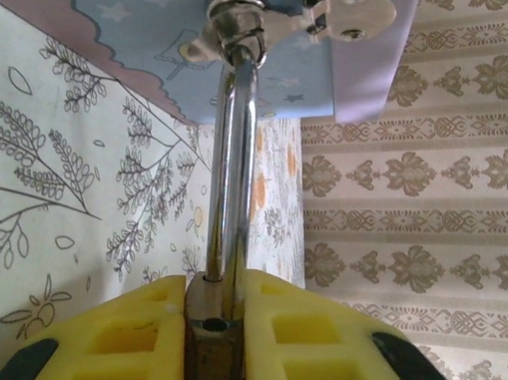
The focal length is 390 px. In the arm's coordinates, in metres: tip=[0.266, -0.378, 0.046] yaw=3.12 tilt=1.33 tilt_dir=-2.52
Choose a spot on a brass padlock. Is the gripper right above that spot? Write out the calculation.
Brass padlock: at (205, 349)
Spot straight below the gripper: (105, 287)
Error right in the picture ≈ -0.023 m (measured in the arm's xy plane; from this camera angle, the point appears right of the landing spot)
Error up in the picture ≈ -0.005 m
Picture right, in the arm's axes = (cos(yaw), sin(yaw)) = (cos(3.12), sin(3.12)) = (-1.000, 0.022)
Picture up, in the arm's axes = (-sin(yaw), cos(yaw)) = (-0.022, -1.000)
Move = error right × picture right + error up × picture up = -0.023 × (-1.000, 0.022) + (-0.005) × (-0.022, -1.000) = (0.023, 0.004) m
Goal = tip + move = (0.266, -0.378) + (0.023, 0.004) = (0.289, -0.374) m
Length of the move = √(0.023² + 0.004²) = 0.023 m
Lined up (within 0.02 m)? 0.023 ≥ 0.02, so no
